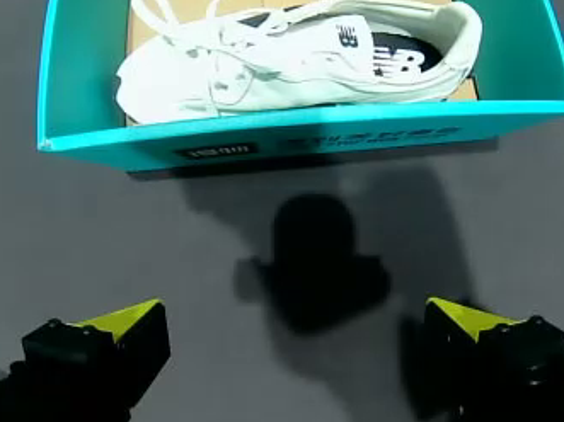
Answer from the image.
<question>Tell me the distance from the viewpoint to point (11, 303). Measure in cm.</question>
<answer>32.4 cm.</answer>
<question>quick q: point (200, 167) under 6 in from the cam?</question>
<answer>No.</answer>
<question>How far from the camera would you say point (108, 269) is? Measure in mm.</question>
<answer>324 mm.</answer>
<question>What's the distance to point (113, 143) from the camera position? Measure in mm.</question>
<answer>187 mm.</answer>
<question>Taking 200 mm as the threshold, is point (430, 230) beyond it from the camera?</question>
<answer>Yes.</answer>
